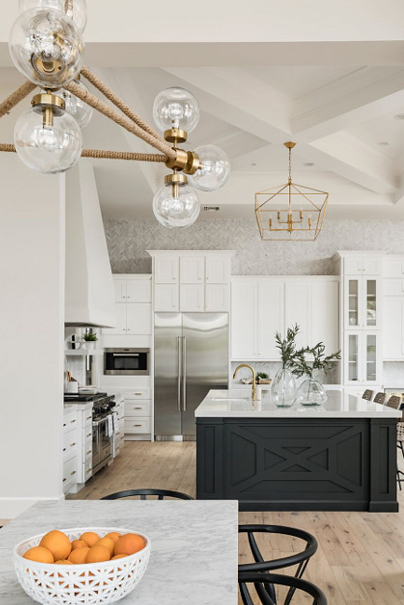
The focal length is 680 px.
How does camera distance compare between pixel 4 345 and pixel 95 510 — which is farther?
pixel 4 345

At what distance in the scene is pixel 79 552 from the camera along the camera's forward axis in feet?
5.28

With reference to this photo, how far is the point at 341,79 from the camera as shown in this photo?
551 cm

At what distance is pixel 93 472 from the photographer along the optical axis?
6590 mm

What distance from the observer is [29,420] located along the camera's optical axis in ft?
17.5

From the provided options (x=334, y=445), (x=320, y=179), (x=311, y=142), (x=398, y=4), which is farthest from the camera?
(x=320, y=179)

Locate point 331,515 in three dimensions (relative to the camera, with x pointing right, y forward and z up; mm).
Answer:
(983, 5105, -1613)

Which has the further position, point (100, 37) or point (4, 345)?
point (4, 345)

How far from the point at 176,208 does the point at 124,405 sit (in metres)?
7.08

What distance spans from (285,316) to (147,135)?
7412 millimetres

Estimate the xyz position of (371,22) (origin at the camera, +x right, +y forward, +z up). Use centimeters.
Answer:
(93, 369, 152)

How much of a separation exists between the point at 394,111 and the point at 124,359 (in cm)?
481

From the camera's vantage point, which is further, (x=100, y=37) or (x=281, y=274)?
(x=281, y=274)

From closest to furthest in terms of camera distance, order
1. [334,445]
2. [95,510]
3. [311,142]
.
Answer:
[95,510], [334,445], [311,142]

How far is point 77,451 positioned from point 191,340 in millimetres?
3359

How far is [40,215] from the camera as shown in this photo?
5.38 metres

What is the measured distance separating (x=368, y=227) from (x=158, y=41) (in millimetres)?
6471

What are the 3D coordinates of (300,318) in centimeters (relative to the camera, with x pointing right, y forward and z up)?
(137, 938, -22)

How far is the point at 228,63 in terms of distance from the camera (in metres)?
4.05

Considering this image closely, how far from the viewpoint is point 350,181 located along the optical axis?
8.54m

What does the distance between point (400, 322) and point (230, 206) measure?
9.30ft

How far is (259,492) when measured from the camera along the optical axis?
5.21 m

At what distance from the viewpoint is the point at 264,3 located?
3746mm
